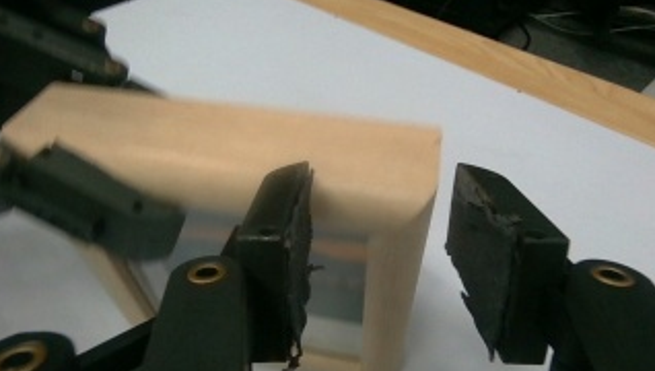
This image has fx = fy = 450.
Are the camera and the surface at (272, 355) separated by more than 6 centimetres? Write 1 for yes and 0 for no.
1
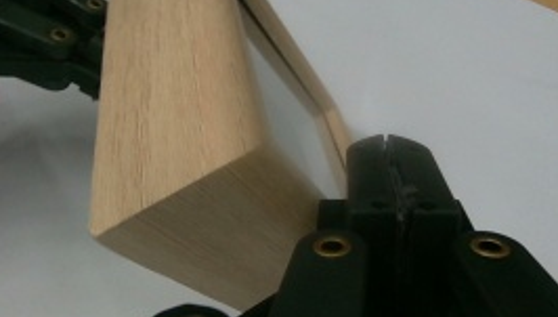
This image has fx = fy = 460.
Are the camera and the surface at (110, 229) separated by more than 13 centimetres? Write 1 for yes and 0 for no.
0
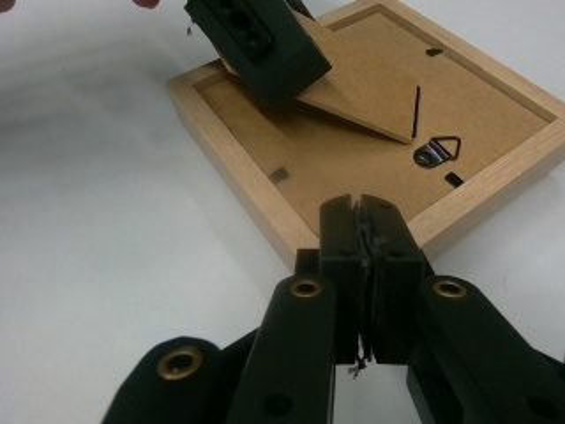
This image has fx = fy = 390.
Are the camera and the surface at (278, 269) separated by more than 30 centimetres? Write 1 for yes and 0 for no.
0
